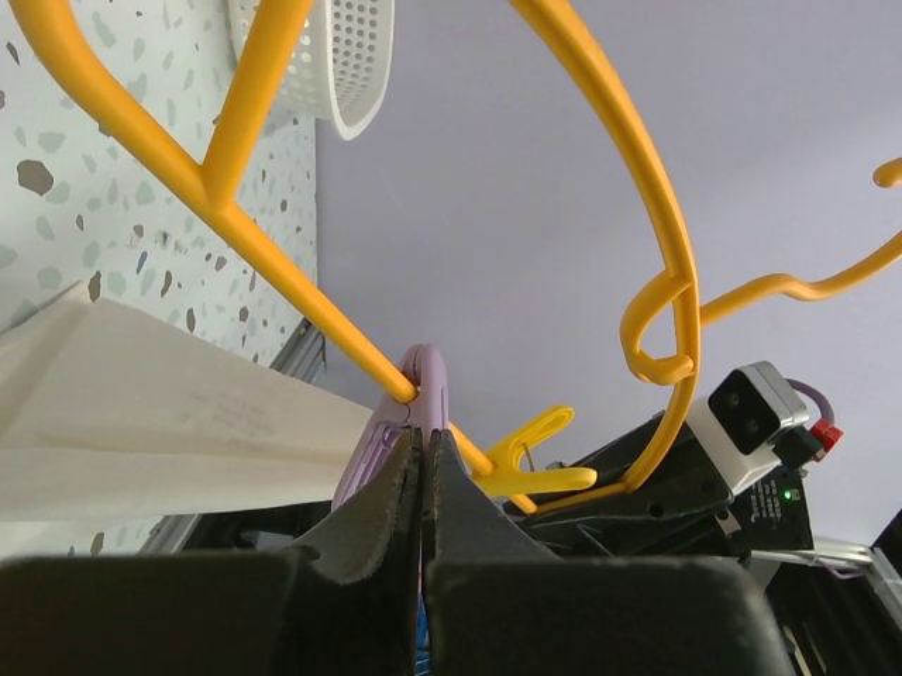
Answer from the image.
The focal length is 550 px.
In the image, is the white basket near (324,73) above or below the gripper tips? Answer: above
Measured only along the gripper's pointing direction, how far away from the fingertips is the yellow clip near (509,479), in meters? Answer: roughly 0.022 meters
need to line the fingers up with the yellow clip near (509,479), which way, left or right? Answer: right
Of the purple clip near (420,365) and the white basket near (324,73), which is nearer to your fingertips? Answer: the purple clip
